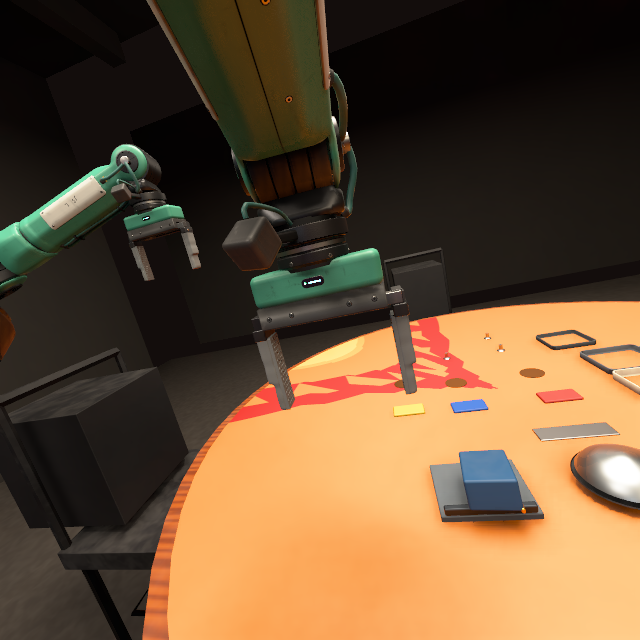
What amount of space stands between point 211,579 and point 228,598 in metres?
0.039

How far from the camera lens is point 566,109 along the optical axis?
3.749 meters

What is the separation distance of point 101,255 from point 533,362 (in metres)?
4.055

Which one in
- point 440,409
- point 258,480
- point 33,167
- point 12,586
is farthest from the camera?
point 33,167

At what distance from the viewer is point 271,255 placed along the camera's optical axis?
0.184 meters

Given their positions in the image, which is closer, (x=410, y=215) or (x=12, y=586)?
(x=12, y=586)

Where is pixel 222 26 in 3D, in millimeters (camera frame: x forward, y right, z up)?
(121, -38, 115)

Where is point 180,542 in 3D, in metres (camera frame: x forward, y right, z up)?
(0.433, -0.196, -0.312)

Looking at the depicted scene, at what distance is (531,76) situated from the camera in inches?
146.79

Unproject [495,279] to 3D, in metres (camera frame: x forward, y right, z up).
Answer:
(4.372, 2.485, 0.573)

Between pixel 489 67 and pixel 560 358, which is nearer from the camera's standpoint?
pixel 560 358

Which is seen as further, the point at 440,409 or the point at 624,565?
the point at 440,409

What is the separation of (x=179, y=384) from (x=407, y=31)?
5.089 m

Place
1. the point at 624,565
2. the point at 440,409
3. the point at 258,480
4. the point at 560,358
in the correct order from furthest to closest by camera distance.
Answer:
the point at 560,358
the point at 440,409
the point at 258,480
the point at 624,565

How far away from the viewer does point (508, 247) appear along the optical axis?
424.0 centimetres

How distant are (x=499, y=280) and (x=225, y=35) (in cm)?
498.2

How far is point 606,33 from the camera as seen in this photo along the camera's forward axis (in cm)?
351.3

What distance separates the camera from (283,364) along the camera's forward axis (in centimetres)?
30.7

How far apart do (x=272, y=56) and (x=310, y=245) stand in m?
0.119

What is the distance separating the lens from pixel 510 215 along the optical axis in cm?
413.9

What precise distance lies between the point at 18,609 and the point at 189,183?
4.914 m

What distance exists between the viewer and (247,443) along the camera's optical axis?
0.639m

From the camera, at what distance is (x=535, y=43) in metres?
3.644
